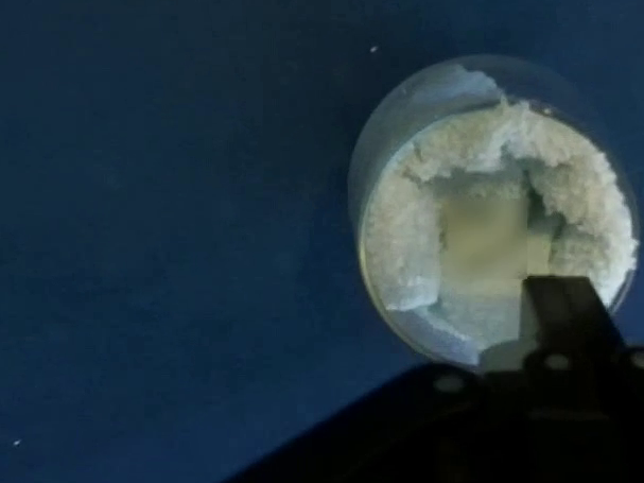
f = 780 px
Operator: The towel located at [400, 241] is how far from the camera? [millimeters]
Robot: approx. 182 mm
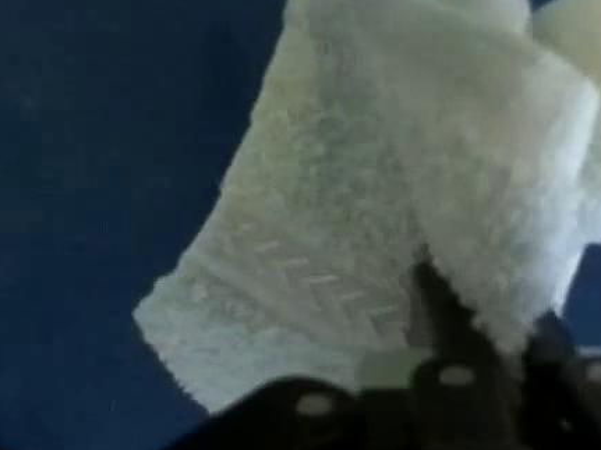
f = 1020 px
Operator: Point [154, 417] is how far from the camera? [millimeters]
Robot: approx. 281 mm
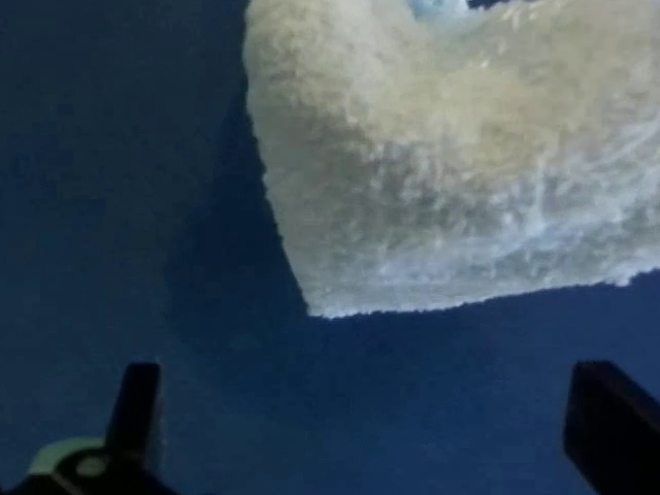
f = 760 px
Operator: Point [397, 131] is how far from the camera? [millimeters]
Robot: approx. 138 mm
